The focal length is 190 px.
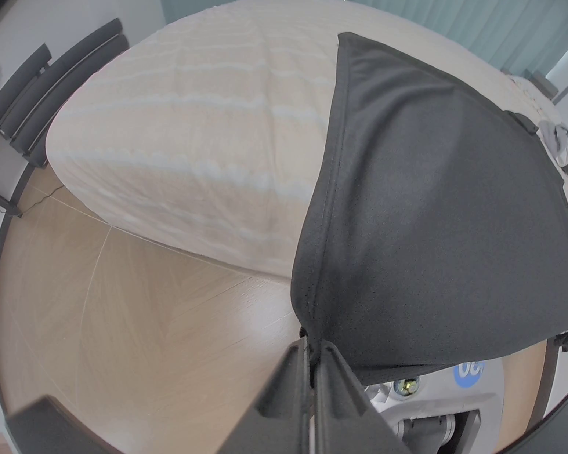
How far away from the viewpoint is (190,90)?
18.2cm

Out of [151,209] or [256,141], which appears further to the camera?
[151,209]

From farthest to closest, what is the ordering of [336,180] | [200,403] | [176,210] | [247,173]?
[200,403] > [176,210] > [247,173] > [336,180]

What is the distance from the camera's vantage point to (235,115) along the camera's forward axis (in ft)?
0.535

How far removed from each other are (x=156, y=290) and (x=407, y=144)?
0.676 meters

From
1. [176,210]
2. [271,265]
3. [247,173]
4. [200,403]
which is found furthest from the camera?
[200,403]

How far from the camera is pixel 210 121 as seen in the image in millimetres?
162

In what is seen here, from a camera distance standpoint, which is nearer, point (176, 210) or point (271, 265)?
point (176, 210)

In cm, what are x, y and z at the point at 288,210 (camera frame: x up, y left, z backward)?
(1.4, -0.3, -15.9)

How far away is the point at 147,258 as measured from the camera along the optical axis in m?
0.554

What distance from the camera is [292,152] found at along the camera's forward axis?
15.0 cm

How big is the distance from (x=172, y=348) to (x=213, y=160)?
564 millimetres

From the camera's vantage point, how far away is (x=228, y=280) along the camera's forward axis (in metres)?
0.522

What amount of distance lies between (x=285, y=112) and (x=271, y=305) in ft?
1.512

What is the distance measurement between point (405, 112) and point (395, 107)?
0.038 ft

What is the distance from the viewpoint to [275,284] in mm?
516

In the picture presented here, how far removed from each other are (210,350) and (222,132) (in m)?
0.529

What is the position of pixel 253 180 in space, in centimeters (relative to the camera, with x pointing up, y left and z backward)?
(3.7, 2.5, -15.3)

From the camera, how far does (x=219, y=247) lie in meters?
0.282

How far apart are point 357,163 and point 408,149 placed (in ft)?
0.174

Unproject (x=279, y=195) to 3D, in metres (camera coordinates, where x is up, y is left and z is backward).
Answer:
(0.025, 0.003, -0.153)

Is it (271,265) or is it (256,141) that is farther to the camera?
(271,265)

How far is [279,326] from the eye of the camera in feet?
1.546
